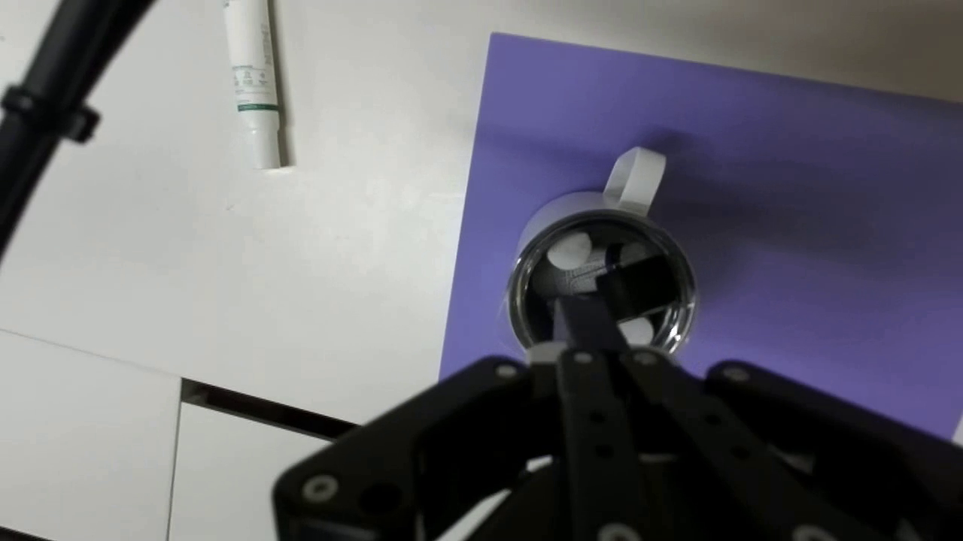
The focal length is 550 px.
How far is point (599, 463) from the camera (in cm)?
8.6
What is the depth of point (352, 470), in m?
0.09
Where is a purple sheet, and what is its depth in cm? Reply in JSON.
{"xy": [807, 207], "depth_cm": 32.7}
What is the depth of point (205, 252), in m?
0.38
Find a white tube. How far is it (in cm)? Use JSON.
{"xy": [259, 92], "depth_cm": 32.5}
